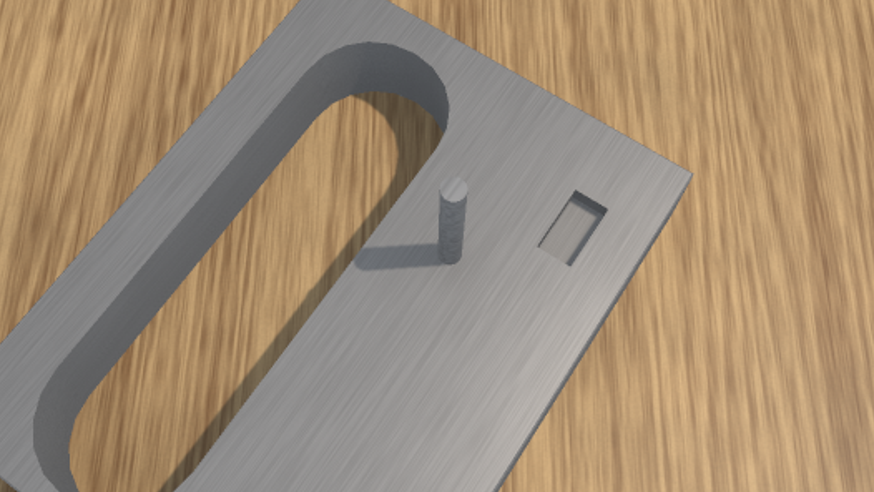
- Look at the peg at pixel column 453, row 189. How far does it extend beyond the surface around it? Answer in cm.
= 4
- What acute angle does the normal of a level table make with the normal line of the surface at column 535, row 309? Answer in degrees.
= 0
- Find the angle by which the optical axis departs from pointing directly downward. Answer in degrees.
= 21
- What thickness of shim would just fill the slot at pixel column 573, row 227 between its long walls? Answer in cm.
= 1
